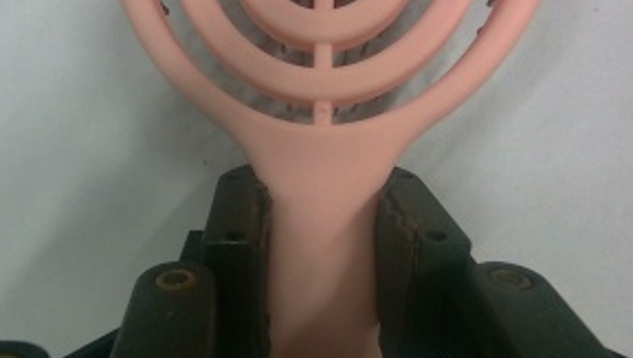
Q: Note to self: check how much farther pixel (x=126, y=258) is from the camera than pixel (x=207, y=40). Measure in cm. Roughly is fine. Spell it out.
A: Three centimetres.
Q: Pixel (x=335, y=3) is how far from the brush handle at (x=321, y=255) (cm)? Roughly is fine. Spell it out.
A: Four centimetres.
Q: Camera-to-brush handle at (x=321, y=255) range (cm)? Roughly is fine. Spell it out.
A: Eight centimetres.
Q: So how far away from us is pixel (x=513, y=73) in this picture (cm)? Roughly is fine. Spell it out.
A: Eleven centimetres.
